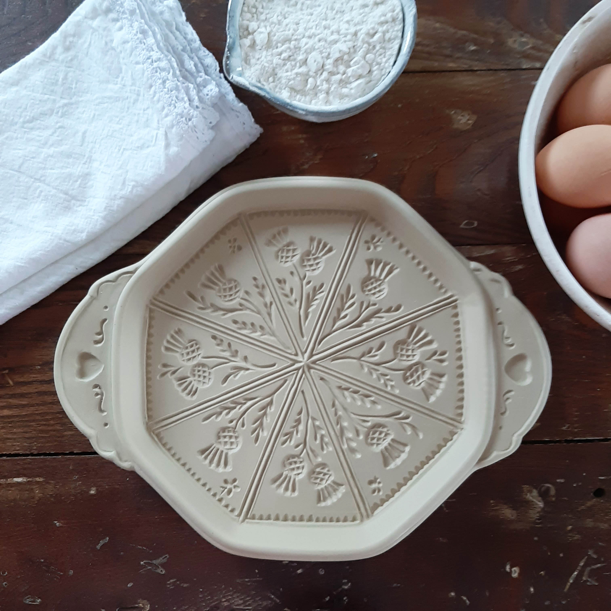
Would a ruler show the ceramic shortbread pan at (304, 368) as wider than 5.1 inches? Yes
